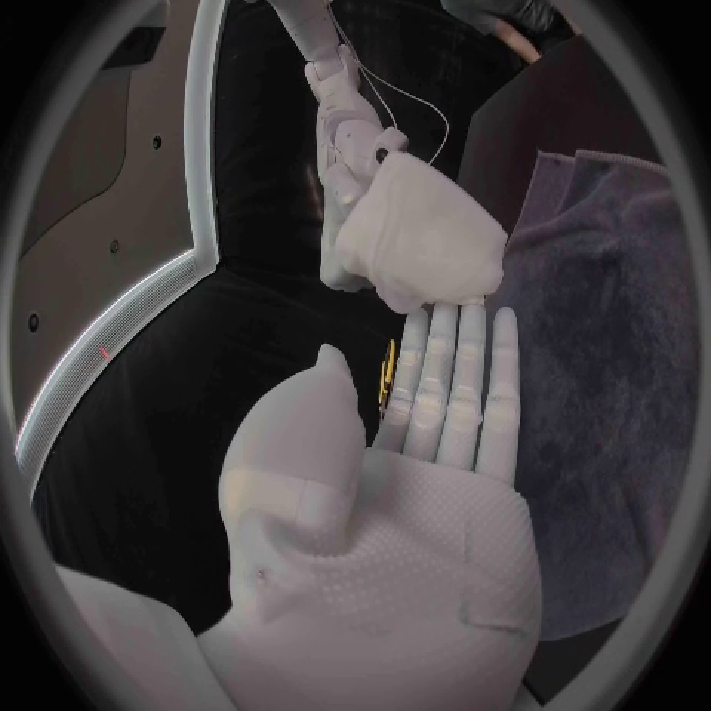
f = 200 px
1. The spot at column 256, row 365 is how far from the spot at column 485, row 199? In cm, please.
105.9 cm
2. Find out if the spot at column 350, row 342 is farther than 70 cm from the camera
yes
3. For this image, determine the depth of the spot at column 536, row 381. In cm, please.
14.0 cm
4. What's the camera depth reading for the spot at column 485, row 199? In cm, please.
29.3 cm
5. How far does the camera sit from the spot at column 523, row 350? In cm, please.
16.6 cm
6. Determine the distance from the spot at column 536, row 381 to the spot at column 523, row 350. In cm, please.
3.6 cm
7. Which is at less depth: the spot at column 228, row 258 or the spot at column 212, row 369?
the spot at column 212, row 369
8. I'd like the distance from the camera to the spot at column 256, row 365. In cm, please.
96.9 cm
